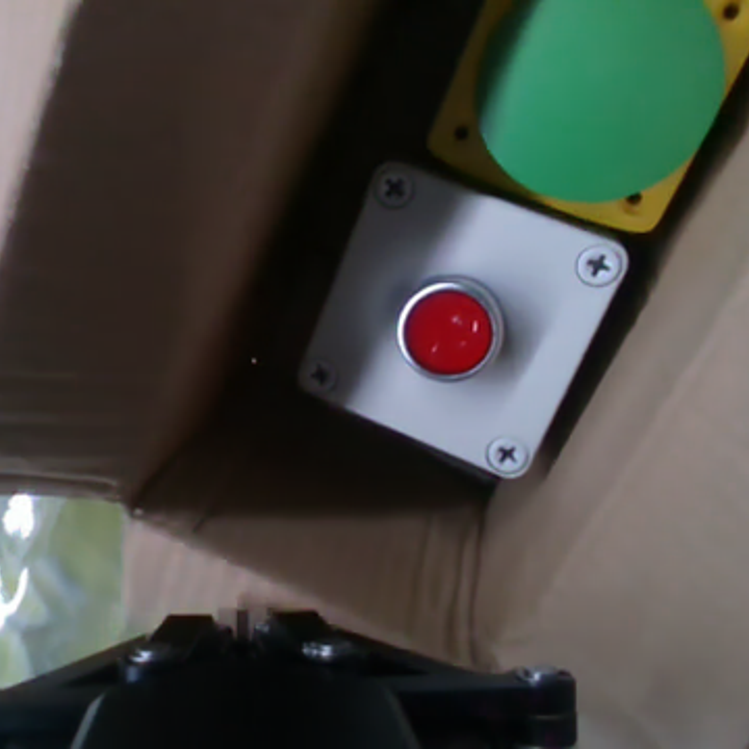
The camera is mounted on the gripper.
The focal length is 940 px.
If the image were flipped horizontally, which would be further left, the red button at pixel (450, 325) or the green button at pixel (602, 69)?
Answer: the green button
If the wrist camera were rolled a full turn about its viewing axis before the shot, which side of the red button at pixel (450, 325) would the green button at pixel (602, 69) appear on, right or left?
Answer: right
Panning which way, left or right, would bring the box at pixel (662, 569) through the centre of the view before it exits?
Answer: right
Trimming the picture strip by strip from its bottom, does the red button at pixel (450, 325) survive longer than the green button at pixel (602, 69)?
Answer: no
